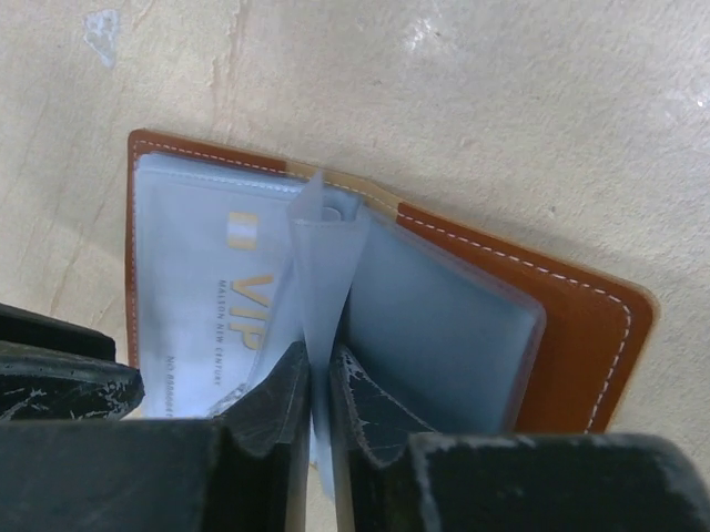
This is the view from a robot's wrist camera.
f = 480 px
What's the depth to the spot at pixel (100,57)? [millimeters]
156 millimeters

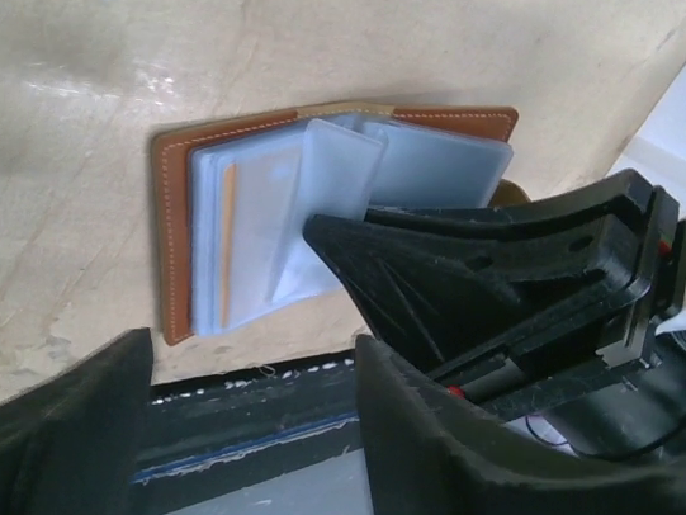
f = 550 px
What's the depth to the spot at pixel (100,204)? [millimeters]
180 millimeters

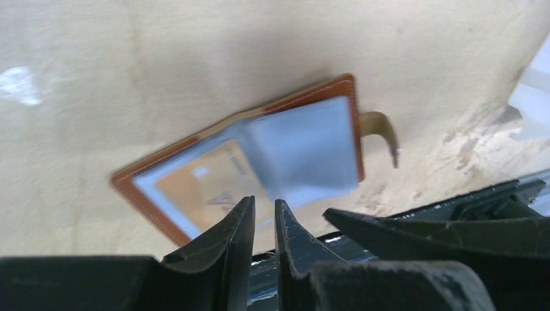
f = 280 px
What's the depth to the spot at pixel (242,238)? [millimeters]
92 millimeters

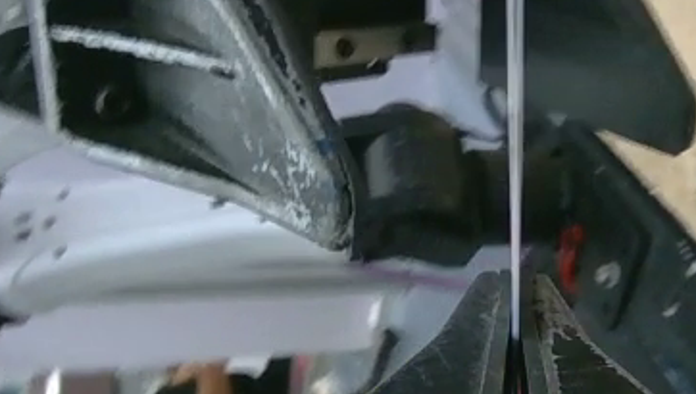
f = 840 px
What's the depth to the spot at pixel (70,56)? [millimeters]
178 millimeters

